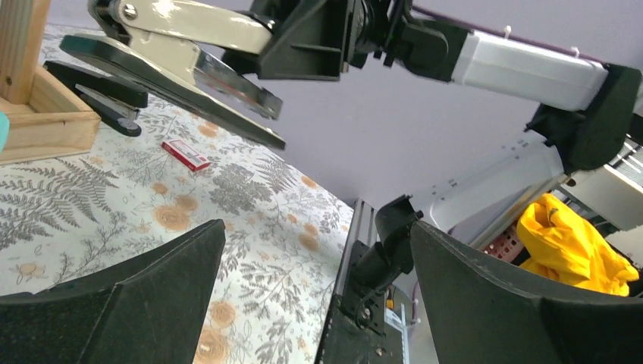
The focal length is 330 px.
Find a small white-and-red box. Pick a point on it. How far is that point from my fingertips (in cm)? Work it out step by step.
Where the fingertips would meet: at (318, 226), depth ≈ 14.9 cm
Small white-and-red box: at (175, 145), depth ≈ 52.2 cm
Ahead = object depth - fingertip depth = 52.2 - 14.9 = 37.3 cm
Right of the fingertips ≈ -23.5 cm
Down from the fingertips ≈ -8.2 cm
Distance = √(ahead² + right² + down²) = √(37.3² + (-23.5)² + (-8.2)²) = 44.8 cm
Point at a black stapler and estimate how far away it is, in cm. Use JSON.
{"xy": [112, 95], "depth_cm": 47.0}
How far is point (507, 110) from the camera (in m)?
0.716
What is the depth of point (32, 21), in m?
0.357
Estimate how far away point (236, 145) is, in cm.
67.0
